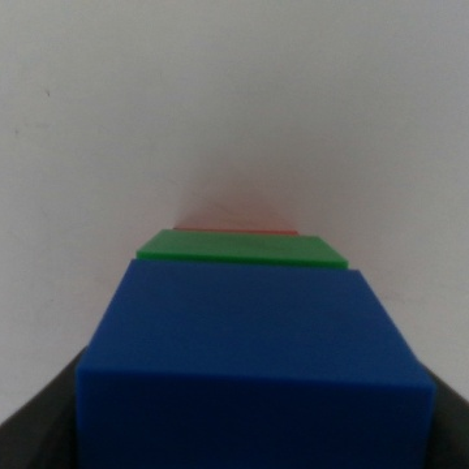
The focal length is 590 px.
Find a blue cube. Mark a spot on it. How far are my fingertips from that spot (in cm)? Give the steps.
Where the fingertips would meet: at (234, 396), depth ≈ 11.9 cm
Blue cube: at (255, 365), depth ≈ 9.9 cm
Forward = object depth − fingertip depth = 9.9 − 11.9 = -2.0 cm
Right of the fingertips ≈ 0.2 cm
Down from the fingertips ≈ -1.1 cm
Total distance = √(forward² + right² + down²) = √((-2.0)² + 0.2² + (-1.1)²) = 2.3 cm
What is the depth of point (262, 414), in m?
0.095
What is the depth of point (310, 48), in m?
0.229
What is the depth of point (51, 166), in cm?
23.4
